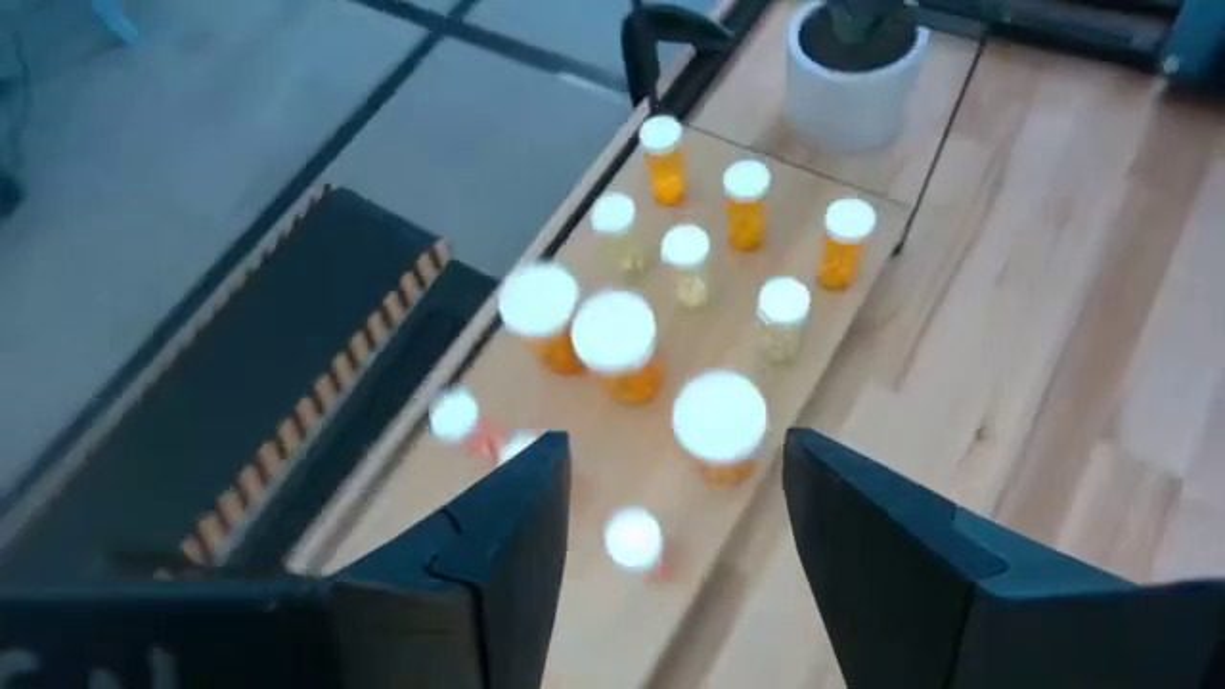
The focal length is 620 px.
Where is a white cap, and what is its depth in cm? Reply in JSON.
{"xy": [720, 422], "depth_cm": 29.8}
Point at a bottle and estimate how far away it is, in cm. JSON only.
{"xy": [686, 242], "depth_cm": 34.4}
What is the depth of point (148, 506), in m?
1.422
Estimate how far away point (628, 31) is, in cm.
53.1
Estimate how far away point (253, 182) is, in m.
1.793
